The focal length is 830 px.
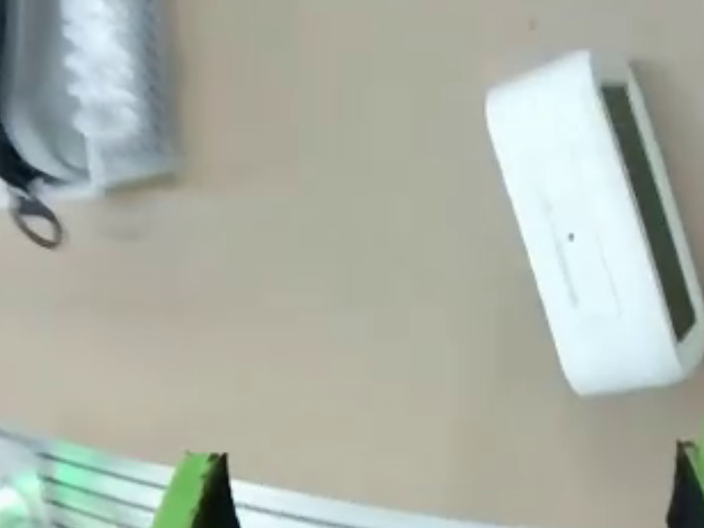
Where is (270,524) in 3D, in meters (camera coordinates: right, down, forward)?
(-0.074, 0.234, 0.715)

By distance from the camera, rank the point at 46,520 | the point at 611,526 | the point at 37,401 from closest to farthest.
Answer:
the point at 611,526 < the point at 37,401 < the point at 46,520

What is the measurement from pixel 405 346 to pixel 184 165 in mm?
181

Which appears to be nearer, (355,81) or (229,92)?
(355,81)

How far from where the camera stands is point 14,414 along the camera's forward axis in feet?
2.170

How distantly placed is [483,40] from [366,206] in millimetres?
110

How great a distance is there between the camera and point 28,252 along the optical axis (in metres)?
0.611

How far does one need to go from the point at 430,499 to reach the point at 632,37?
271mm

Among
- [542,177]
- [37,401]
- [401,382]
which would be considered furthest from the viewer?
[37,401]

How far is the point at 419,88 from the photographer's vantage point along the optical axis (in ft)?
1.349

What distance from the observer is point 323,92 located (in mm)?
442

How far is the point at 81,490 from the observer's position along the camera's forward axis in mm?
857

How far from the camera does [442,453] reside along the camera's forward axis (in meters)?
0.444

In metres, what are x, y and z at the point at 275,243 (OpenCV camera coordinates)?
(-0.044, -0.012, 0.477)

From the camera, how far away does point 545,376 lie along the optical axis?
0.403 meters

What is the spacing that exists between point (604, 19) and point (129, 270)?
1.151 feet

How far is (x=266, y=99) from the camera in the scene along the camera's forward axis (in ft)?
1.518

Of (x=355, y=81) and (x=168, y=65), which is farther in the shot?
(x=168, y=65)

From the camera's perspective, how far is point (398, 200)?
42.9cm

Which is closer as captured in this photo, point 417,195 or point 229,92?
point 417,195

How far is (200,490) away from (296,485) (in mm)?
393

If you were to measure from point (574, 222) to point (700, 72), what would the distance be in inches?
3.95

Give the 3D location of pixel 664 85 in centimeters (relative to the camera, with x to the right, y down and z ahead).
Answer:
(14.0, -7.9, 34.6)
